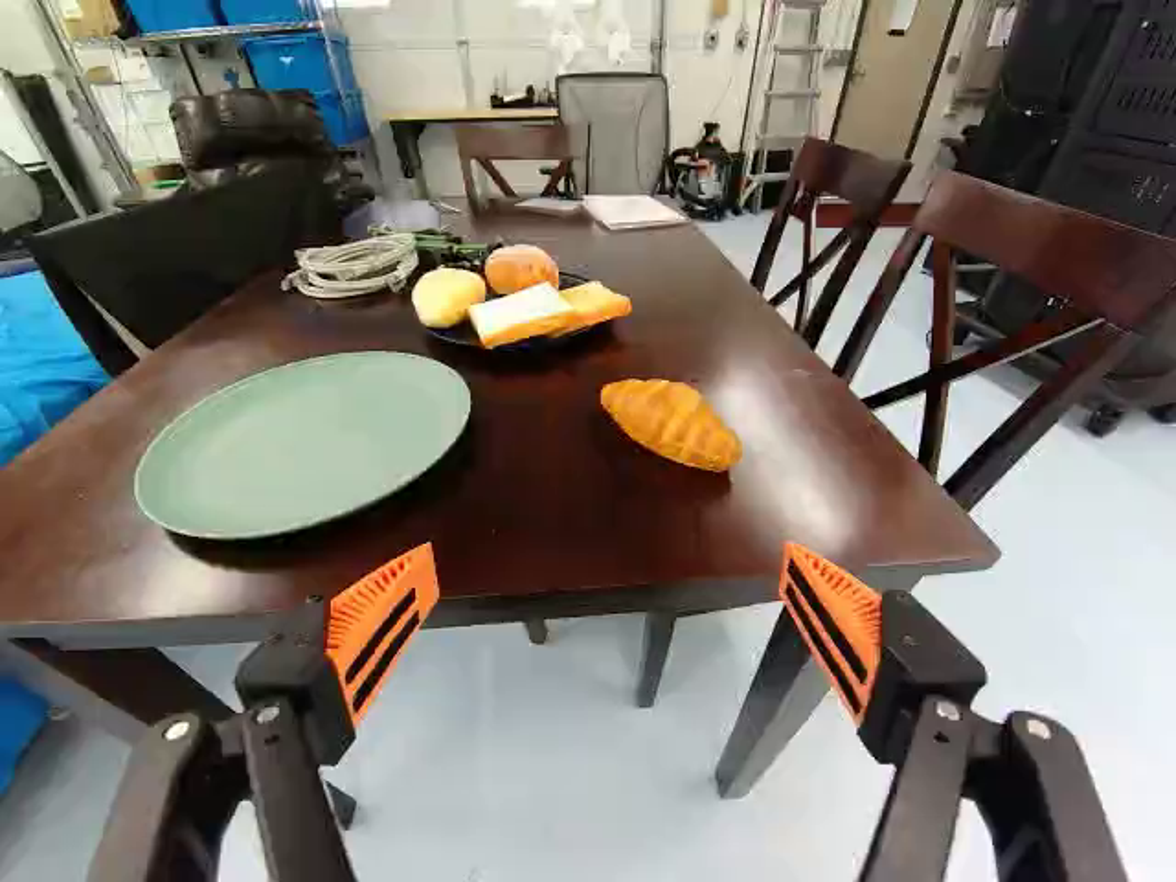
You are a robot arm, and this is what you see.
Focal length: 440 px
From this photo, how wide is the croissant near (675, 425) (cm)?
6.6 cm
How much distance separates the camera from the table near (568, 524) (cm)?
31.4 cm
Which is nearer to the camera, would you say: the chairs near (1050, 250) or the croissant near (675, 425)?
the croissant
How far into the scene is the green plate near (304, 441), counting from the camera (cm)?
37.3 cm
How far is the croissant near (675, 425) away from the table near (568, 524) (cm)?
11.7 cm
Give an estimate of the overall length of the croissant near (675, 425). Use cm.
13.2 cm
